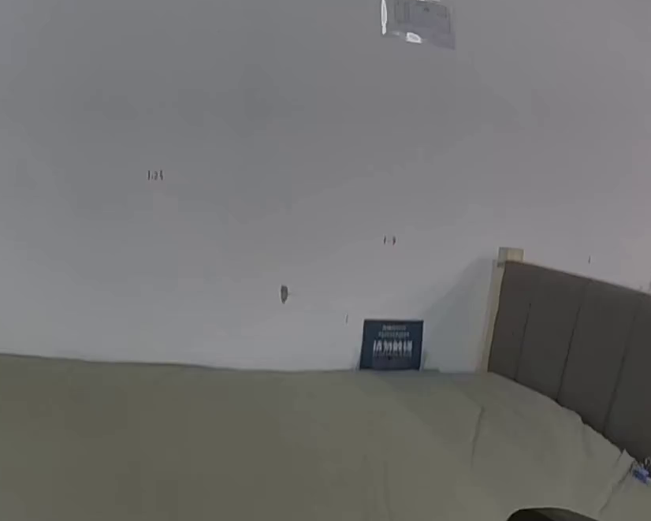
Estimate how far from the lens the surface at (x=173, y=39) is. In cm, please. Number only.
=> 99.6
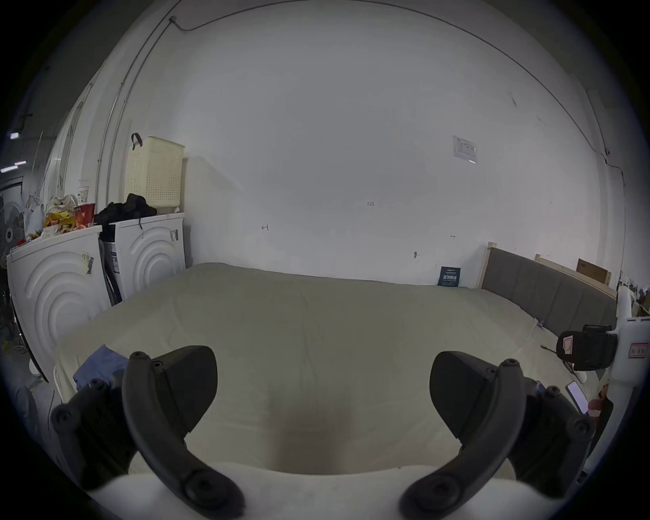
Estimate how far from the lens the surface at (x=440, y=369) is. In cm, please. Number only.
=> 7.4
